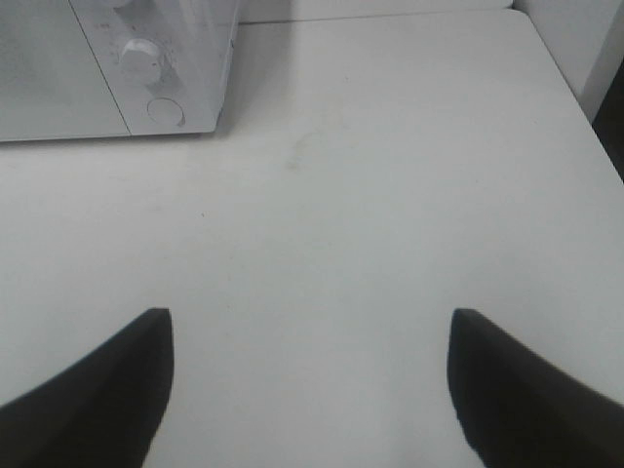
Operator: Let me know whether the spot at (568, 387) is farther from the camera than 0.038 m.
Robot: Yes
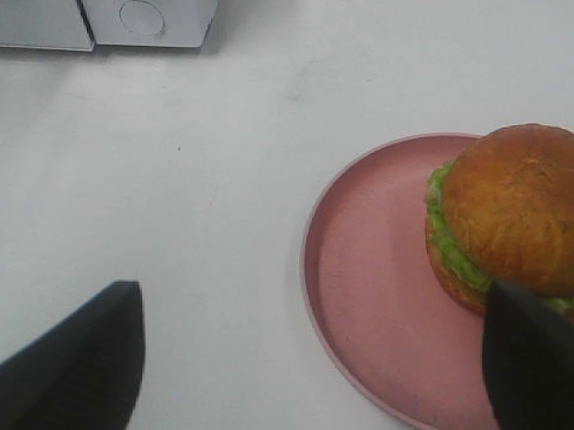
Operator: Let me know whether the spot at (280, 420) is farther from the camera than 0.7 m.
Robot: No
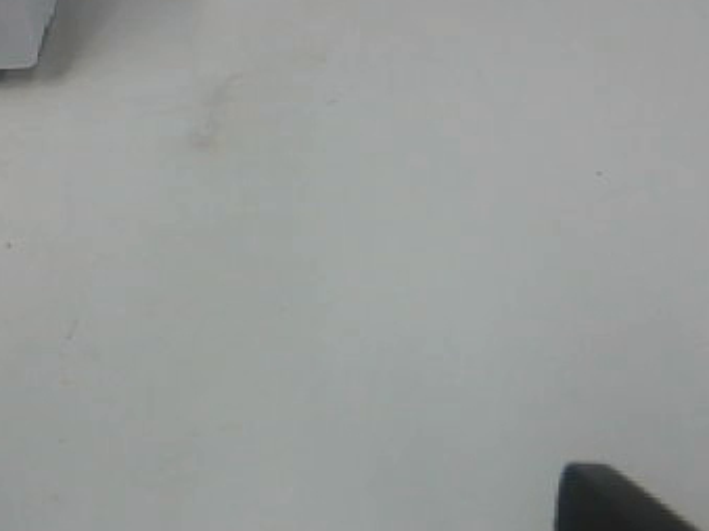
Operator: Let me know whether the spot at (546, 36) is farther from the camera than 0.7 m.
Robot: No
